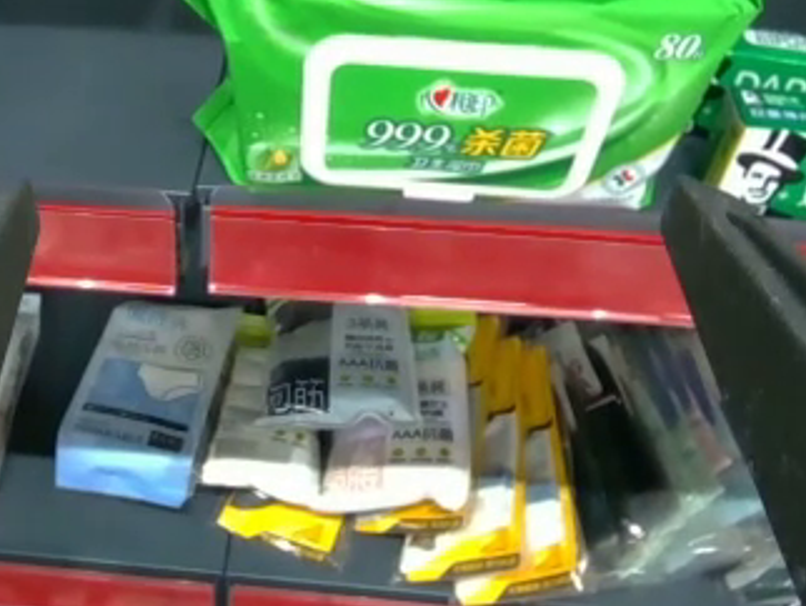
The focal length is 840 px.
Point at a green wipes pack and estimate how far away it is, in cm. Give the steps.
Position in the image: (451, 61)
Endpoints: (225, 61), (716, 66)
Apparent span = √((716 − 225)² + (66 − 61)²) = 491 px
Actual span ≈ 17.8 cm
Distance from the camera = focal length × actual span ÷ apparent span = 840 × 17.8 ÷ 491 = 30.5 cm
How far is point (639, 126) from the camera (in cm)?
31.9
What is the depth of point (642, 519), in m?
0.671
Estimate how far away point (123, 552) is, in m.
0.687
